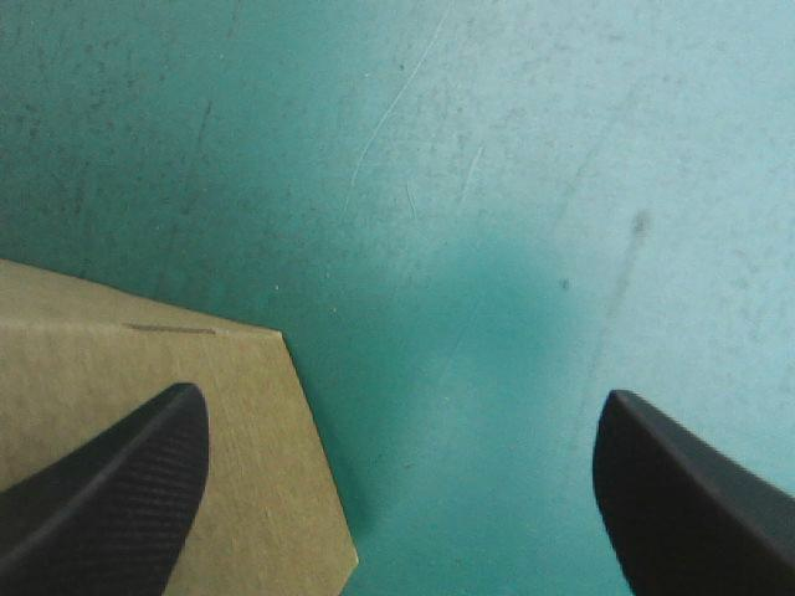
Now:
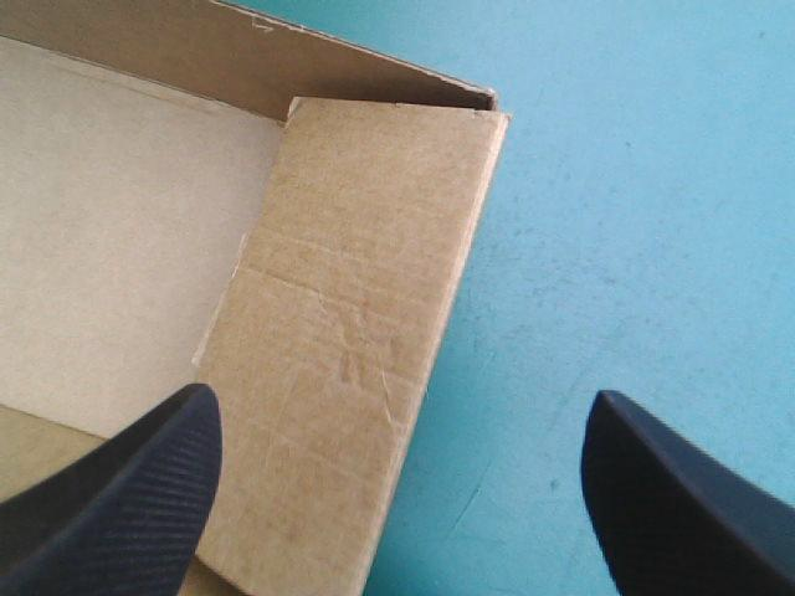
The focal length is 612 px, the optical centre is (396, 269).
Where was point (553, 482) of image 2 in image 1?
[565, 282]
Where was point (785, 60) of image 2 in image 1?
out of view
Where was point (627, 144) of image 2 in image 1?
out of view
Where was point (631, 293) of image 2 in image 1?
[643, 48]
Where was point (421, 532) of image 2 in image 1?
[424, 351]
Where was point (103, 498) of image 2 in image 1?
on the gripper
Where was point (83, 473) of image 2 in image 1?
on the gripper
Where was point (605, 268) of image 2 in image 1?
[609, 22]
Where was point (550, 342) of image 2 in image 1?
[548, 123]
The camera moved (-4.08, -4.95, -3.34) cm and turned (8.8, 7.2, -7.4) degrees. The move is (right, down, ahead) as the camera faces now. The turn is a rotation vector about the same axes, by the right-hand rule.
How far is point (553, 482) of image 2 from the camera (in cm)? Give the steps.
Same point in image 1: (565, 282)
Lens distortion: small
Without the rotation = (565, 282) rotated by (-8.8, -7.2, 7.4) degrees = (478, 392)
Disparity in y = 392 - 482 = -90 px
Pixels from centre = 392 - 269 = 123 px
Depth = (focal length * move down - pixels from centre * move ahead) / disparity = (612 * (-4.95) - 123 * (-3.34)) / (-90) = (-3029.4 - (-410.82)) / (-90) = -2618.58 / (-90) = 29.1 cm
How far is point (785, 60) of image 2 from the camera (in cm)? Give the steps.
Same point in image 1: out of view, so can't triangulate
Depth by eye ≈ 30.9 cm
